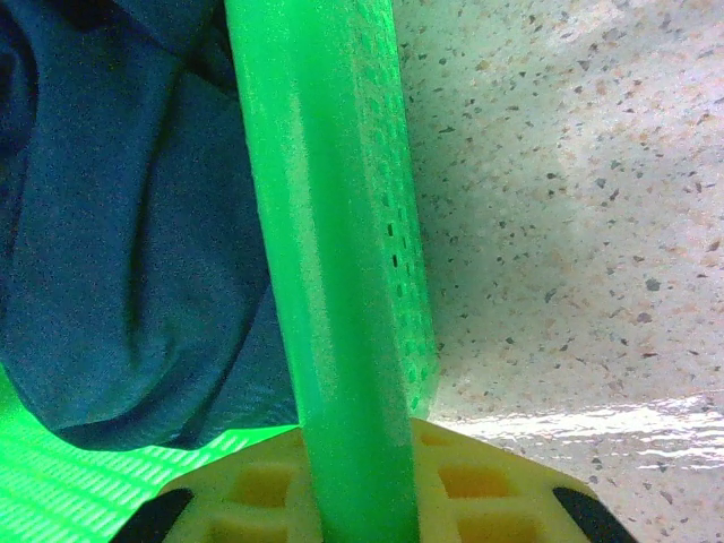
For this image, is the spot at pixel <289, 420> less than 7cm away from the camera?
no
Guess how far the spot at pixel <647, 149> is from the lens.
The z-distance from the camera to the spot at pixel <647, 149> is 12.4cm.
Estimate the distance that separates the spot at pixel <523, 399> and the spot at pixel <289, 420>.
The straight-line distance between the spot at pixel <523, 399> and the spot at pixel <289, 420> is 8.4cm.
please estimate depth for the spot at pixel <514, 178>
Seen from the camera, the spot at pixel <514, 178> lies at a depth of 14.3cm.
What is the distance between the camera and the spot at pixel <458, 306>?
Looking through the camera, the spot at pixel <458, 306> is about 16.0cm away.
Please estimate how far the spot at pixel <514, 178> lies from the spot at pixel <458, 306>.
The actual distance between the spot at pixel <514, 178> and the spot at pixel <458, 306> is close to 4.8cm.
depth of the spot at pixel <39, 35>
The spot at pixel <39, 35> is at a depth of 12.9cm.
